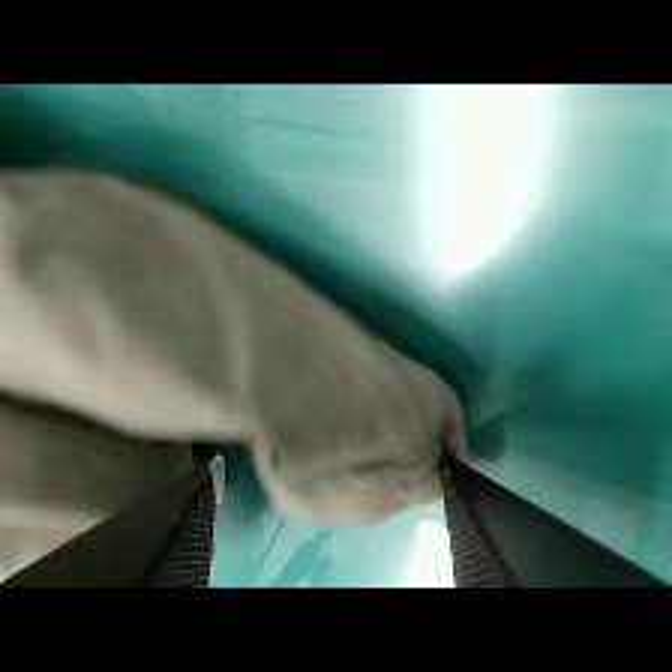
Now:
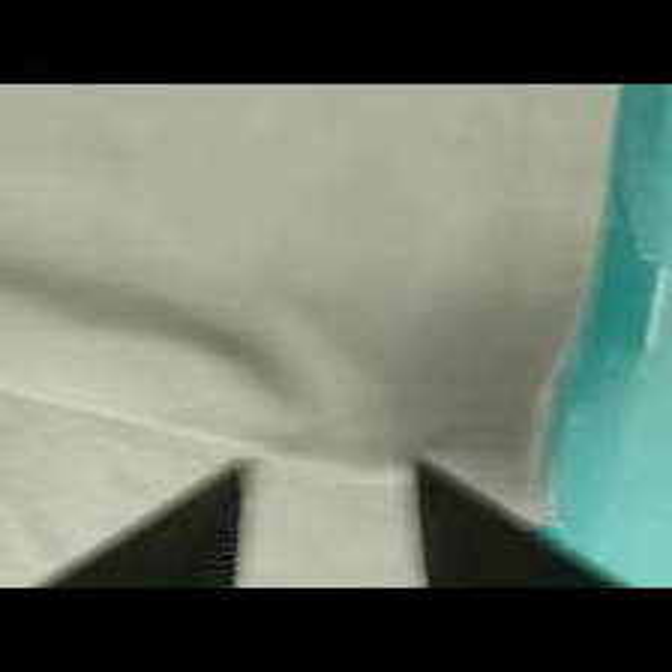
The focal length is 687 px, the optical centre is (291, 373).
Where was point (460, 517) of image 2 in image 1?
on the gripper
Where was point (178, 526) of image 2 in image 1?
on the gripper
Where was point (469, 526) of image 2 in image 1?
on the gripper
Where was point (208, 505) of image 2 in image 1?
on the gripper
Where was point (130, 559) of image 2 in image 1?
on the gripper
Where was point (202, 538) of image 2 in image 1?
on the gripper
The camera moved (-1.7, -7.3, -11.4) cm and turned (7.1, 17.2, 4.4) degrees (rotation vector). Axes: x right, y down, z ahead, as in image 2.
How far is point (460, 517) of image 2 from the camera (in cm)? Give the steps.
In image 1: it moves with the camera, so can't triangulate
Estimated depth ~ 13.4 cm
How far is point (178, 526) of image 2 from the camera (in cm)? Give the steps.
In image 1: it moves with the camera, so can't triangulate
Estimated depth ~ 12.6 cm
